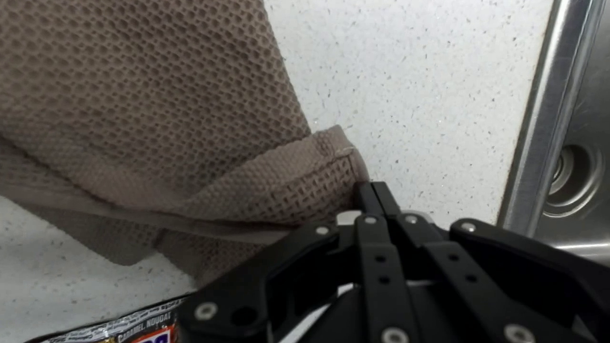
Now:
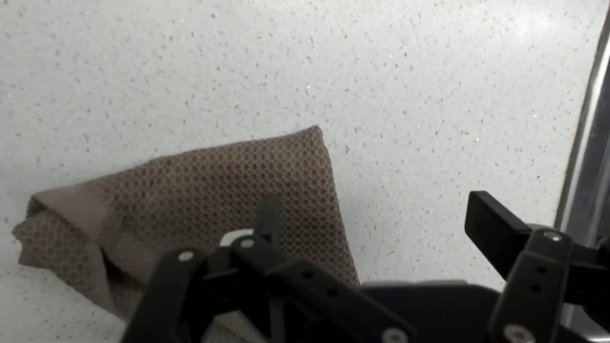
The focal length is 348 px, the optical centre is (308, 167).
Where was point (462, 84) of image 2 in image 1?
out of view
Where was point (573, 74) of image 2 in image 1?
out of view
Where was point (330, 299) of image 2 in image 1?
on the gripper
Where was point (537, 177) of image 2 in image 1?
[513, 39]
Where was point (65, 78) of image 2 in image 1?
out of view
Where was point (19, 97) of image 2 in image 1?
out of view
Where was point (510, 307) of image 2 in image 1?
on the gripper
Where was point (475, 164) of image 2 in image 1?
[444, 18]
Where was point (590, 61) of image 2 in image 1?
out of view
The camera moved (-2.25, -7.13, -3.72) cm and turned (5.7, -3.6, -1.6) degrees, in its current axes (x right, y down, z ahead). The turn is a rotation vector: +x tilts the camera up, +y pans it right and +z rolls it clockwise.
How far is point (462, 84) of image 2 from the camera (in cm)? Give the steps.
Same point in image 1: out of view, so can't triangulate
Depth by eye ≈ 25.8 cm
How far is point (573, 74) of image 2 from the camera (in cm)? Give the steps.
Same point in image 1: out of view, so can't triangulate
Depth by eye ≈ 27.1 cm
